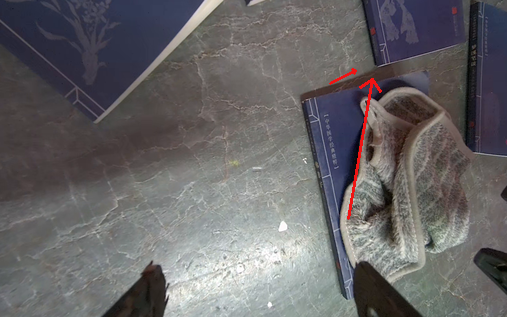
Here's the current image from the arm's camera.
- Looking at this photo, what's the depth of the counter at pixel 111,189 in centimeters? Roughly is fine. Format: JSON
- {"estimate_cm": 17}
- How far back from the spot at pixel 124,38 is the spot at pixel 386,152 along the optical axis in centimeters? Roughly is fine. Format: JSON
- {"estimate_cm": 7}
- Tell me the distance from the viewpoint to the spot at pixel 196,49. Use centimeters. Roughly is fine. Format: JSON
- {"estimate_cm": 18}
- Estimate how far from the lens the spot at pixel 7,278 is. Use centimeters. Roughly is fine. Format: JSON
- {"estimate_cm": 15}
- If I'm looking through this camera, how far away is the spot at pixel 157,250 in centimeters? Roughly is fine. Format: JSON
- {"estimate_cm": 18}
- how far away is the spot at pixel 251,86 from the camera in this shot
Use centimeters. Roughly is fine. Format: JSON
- {"estimate_cm": 19}
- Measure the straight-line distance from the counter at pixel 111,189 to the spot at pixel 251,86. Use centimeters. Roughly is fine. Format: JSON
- {"estimate_cm": 13}
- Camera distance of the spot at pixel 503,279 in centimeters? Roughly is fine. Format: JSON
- {"estimate_cm": 15}
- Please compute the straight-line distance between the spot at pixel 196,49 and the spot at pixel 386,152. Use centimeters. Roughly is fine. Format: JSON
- {"estimate_cm": 19}
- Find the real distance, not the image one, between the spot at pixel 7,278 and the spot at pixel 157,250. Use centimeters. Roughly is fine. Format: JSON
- {"estimate_cm": 8}
